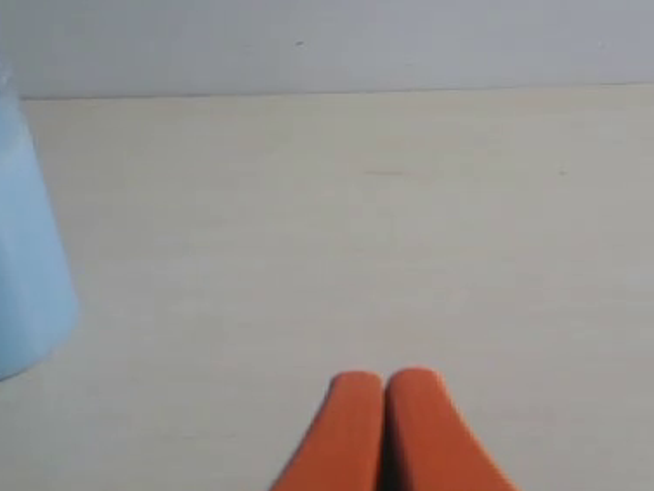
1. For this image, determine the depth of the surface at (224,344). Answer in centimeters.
44.2 centimetres.
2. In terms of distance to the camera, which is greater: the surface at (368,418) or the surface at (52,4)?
The surface at (52,4).
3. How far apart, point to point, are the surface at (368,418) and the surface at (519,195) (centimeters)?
45.6 centimetres.
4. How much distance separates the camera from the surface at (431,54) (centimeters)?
66.7 centimetres.
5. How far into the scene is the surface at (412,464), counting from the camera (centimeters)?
9.1 centimetres.
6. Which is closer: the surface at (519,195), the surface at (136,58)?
The surface at (519,195).
